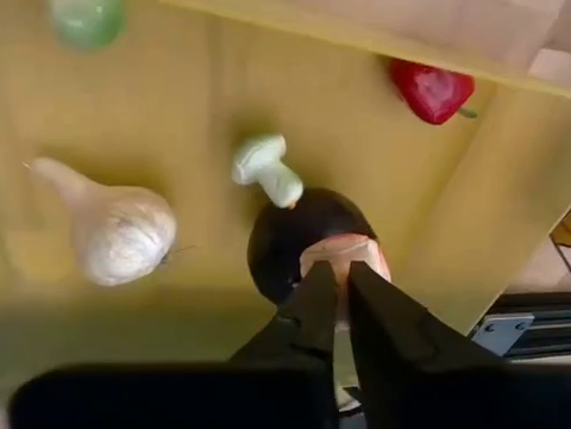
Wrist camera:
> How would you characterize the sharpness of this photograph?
The photograph is somewhat soft and blurry.
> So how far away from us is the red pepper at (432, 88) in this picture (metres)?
0.169 meters.
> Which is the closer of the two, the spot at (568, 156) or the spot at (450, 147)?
The spot at (568, 156).
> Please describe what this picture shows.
A dark gripper reaches toward a dark, rounded object on a yellowish surface, with a garlic bulb, a small pale green object and a red item with a green stem nearby.
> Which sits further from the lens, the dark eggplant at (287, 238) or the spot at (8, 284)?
The spot at (8, 284).
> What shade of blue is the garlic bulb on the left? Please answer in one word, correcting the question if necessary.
White
